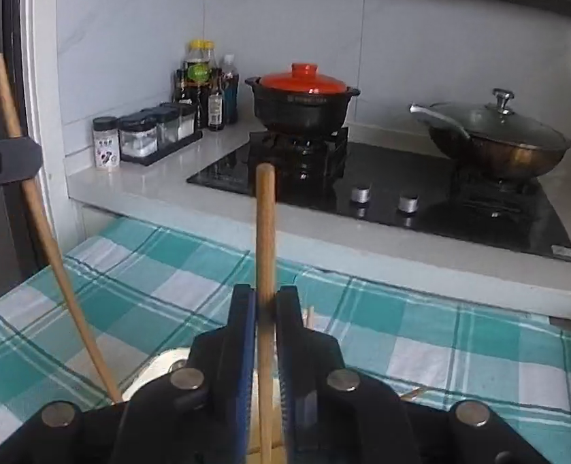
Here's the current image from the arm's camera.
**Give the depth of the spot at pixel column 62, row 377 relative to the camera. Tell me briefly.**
The spot at pixel column 62, row 377 has a depth from the camera of 42.7 centimeters.

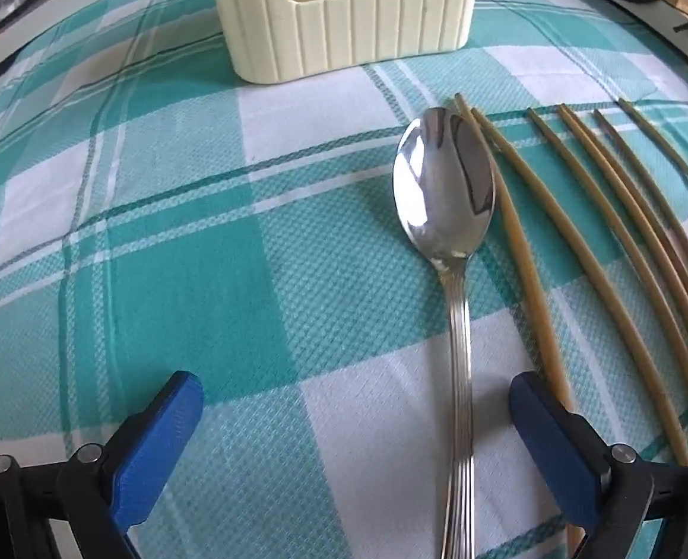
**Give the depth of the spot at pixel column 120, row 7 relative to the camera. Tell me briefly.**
The spot at pixel column 120, row 7 has a depth from the camera of 32.5 centimeters.

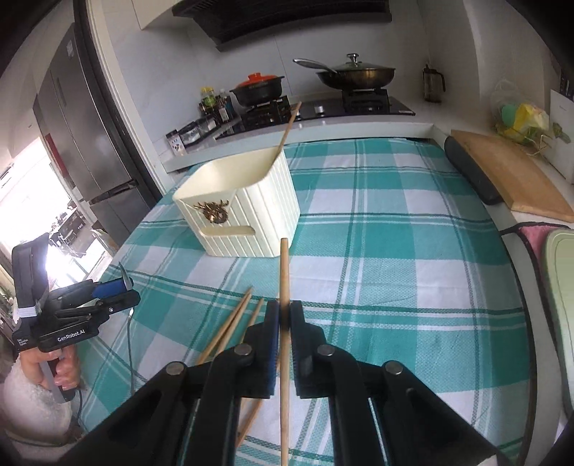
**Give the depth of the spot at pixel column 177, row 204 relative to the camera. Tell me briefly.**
The spot at pixel column 177, row 204 has a depth from the camera of 29.5 centimeters.

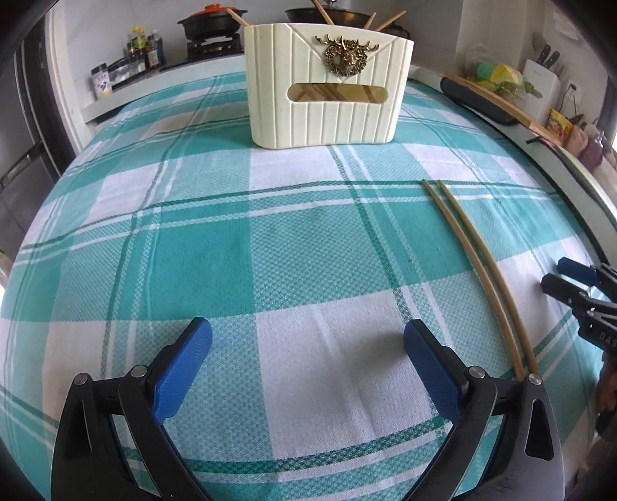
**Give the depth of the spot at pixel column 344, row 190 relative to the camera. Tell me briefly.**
The spot at pixel column 344, row 190 has a depth from the camera of 18.0 centimeters.

